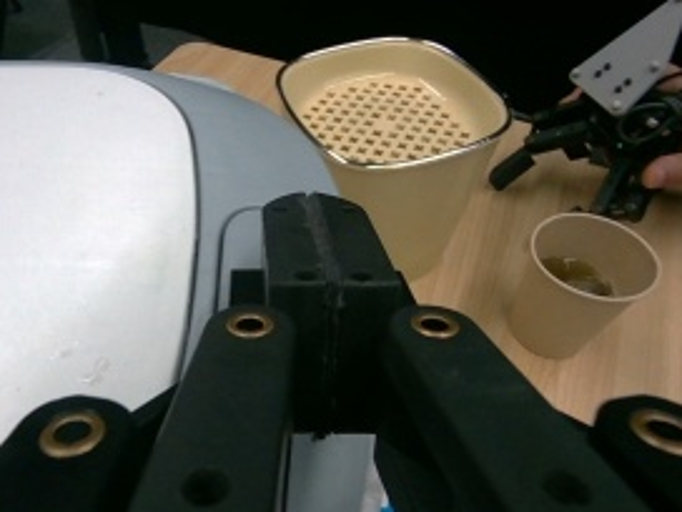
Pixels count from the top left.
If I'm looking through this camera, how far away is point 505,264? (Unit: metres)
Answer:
0.459 metres, roughly.
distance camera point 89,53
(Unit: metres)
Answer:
That's 1.512 metres.
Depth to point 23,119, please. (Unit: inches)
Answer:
Somewhere near 5.7 inches.
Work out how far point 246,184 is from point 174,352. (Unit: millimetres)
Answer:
About 53 millimetres apart.
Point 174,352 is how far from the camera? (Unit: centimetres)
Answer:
Estimated at 9.6 centimetres.
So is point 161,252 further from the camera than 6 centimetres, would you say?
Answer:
Yes
